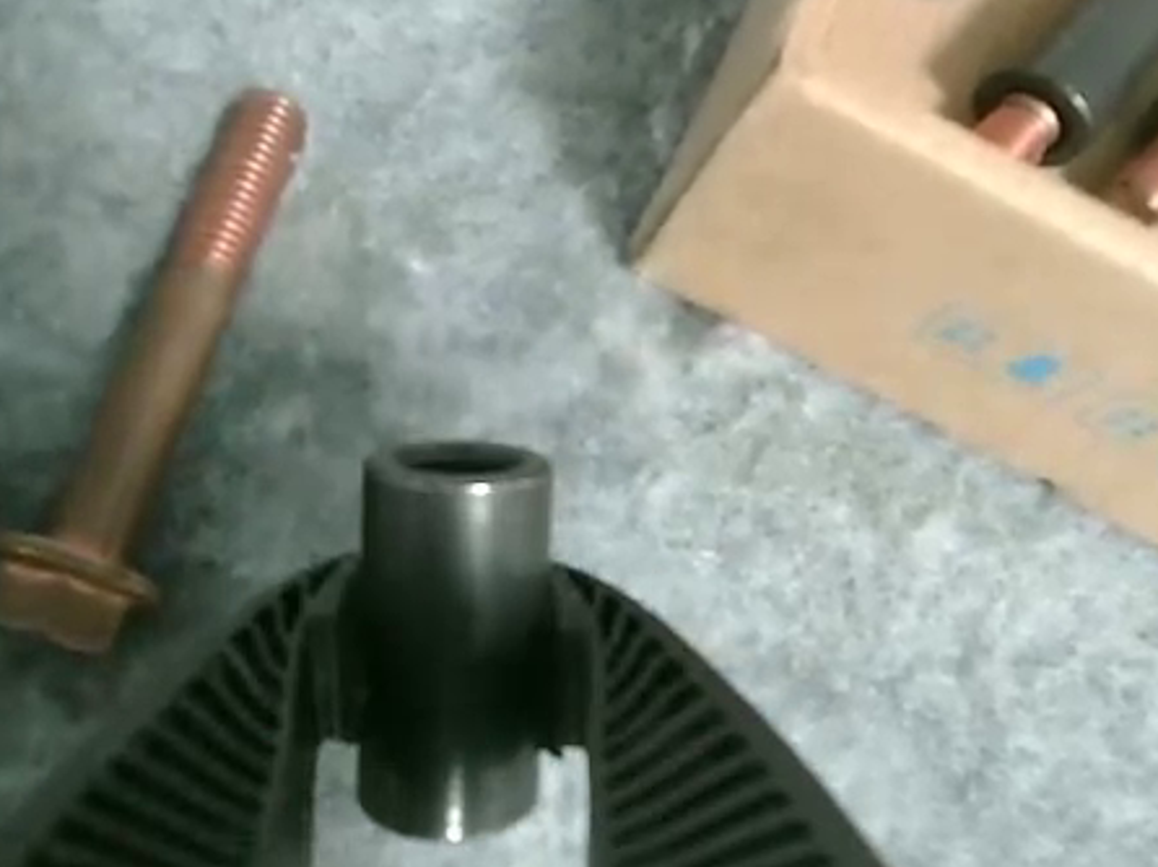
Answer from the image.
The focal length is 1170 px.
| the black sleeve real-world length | 4 cm |
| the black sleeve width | 2 cm |
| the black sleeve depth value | 11 cm |
